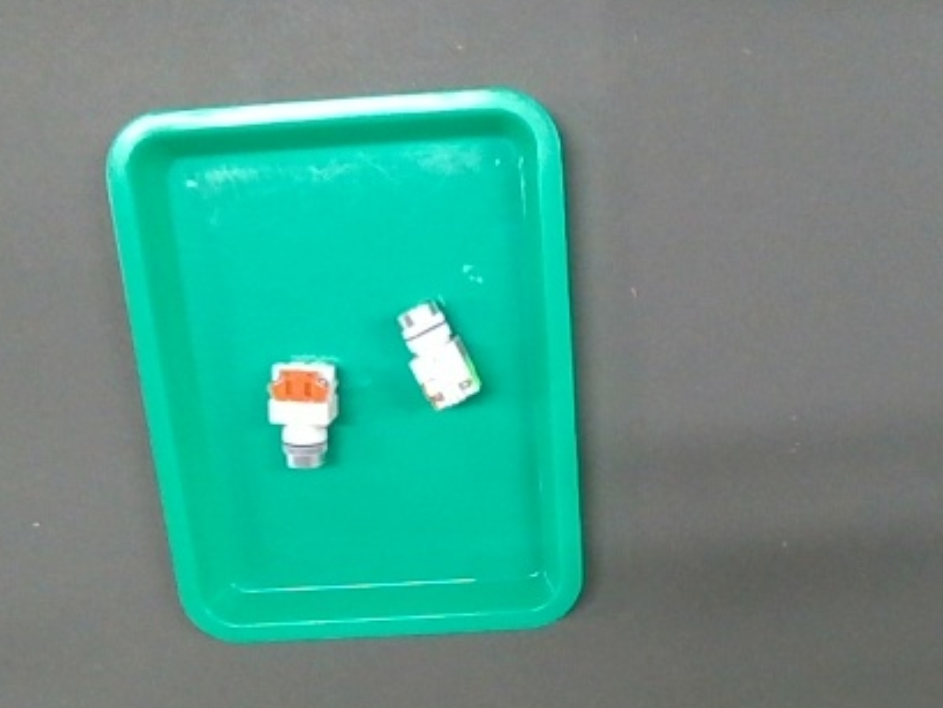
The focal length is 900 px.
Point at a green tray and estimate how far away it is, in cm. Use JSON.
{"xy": [280, 227], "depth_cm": 54.7}
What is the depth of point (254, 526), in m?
0.60
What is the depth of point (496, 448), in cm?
58.3
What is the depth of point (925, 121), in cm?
52.8
